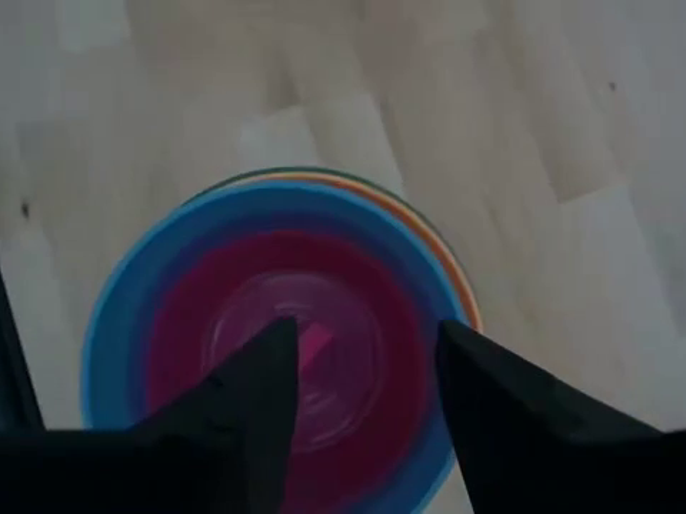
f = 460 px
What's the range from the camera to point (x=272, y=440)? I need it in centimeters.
7.7
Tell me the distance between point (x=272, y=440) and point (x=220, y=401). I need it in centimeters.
1.6
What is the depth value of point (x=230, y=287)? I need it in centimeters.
20.4
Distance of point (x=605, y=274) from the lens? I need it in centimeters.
28.9
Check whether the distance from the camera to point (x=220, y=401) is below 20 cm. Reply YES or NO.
YES
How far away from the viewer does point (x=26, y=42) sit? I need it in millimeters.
279
